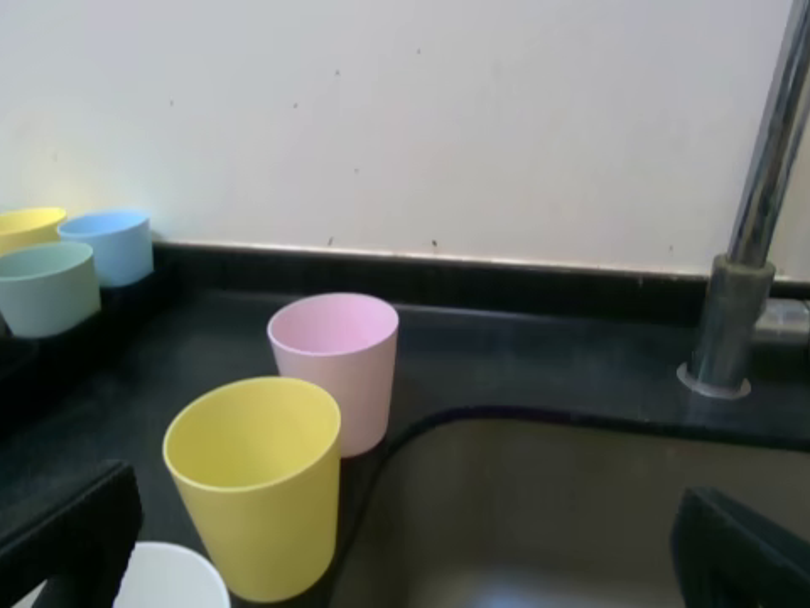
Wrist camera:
Operator: tool tip to the faucet seen at (761,201), distance please
Robot: About 33 centimeters.
Operator: Along the tool's pointing axis, how far past the tip is the pink cup seen at (336,365)?
Robot: Around 18 centimeters forward.
Operator: How much higher or lower than the tool line is the white cup seen at (172,580), as seen by the wrist camera?
Robot: Moving 16 centimeters down aligns it.
Operator: Tell me if the tool tip is pointed at the pink cup seen at (336,365) with no more than 5 centimeters of miss. True or false?
Robot: False.
